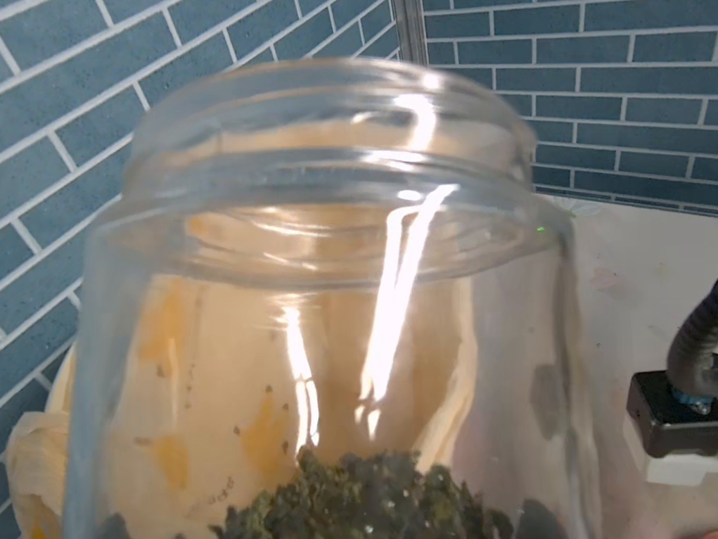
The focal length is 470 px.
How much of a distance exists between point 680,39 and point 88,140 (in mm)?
712

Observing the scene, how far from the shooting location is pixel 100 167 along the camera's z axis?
0.426m

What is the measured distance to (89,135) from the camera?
1.344ft

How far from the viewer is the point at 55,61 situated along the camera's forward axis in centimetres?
37.2

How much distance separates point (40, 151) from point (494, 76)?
669mm

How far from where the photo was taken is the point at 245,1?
518 mm

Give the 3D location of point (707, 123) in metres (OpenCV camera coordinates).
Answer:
(0.474, -0.189, 0.671)

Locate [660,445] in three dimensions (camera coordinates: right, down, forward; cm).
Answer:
(13.8, 7.5, 23.0)

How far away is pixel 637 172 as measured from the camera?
76.2 centimetres

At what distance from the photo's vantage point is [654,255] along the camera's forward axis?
25.18 inches

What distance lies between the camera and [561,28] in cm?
68.9

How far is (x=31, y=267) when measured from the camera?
39.6 cm

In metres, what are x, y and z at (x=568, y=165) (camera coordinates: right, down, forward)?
(0.352, -0.165, 0.818)

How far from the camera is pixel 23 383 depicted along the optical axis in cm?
41.3

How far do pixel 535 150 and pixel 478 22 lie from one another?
0.227 meters

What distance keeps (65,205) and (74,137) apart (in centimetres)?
5.8
